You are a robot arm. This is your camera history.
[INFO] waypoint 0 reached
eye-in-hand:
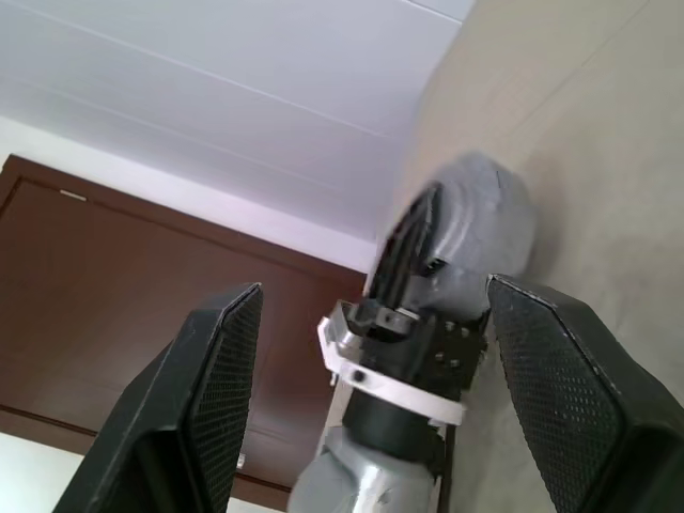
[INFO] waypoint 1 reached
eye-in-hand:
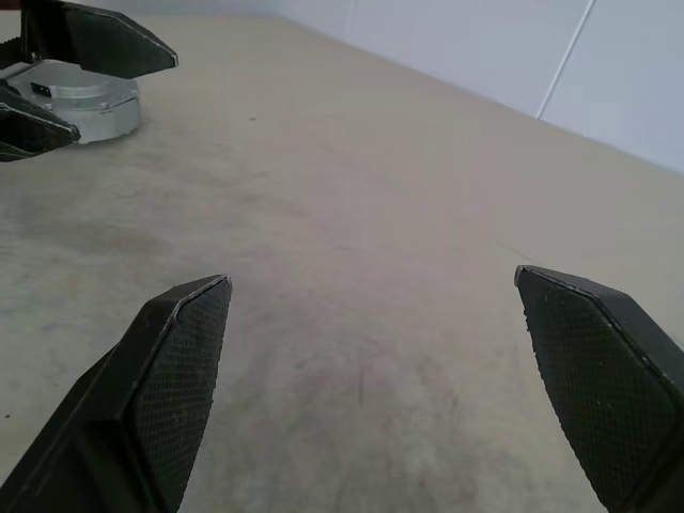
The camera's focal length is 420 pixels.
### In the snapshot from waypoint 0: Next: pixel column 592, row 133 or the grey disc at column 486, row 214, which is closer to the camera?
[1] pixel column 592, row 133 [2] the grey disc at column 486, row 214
[2]

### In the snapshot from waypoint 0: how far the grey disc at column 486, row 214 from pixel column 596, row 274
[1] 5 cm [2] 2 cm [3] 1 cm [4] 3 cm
[1]

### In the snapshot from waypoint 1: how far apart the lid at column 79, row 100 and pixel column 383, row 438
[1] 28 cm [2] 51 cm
[1]

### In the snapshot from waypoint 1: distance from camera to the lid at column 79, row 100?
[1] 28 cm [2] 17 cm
[1]

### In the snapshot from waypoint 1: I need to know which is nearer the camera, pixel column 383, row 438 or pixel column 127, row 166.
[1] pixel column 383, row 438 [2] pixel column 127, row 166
[1]

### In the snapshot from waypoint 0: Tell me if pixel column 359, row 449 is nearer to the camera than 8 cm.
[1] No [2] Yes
[1]

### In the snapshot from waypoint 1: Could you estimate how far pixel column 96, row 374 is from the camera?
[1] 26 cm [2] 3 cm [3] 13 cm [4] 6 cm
[4]

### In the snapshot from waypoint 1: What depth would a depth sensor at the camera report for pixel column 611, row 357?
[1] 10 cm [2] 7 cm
[2]

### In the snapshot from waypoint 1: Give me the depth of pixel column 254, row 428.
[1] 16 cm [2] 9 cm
[1]

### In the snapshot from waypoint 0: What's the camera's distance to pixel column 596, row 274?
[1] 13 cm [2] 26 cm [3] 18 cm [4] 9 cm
[3]

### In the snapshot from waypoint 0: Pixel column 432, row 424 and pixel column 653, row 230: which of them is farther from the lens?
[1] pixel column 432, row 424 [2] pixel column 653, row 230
[1]

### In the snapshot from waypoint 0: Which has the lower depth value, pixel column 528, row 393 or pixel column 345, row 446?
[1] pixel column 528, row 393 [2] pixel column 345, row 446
[1]

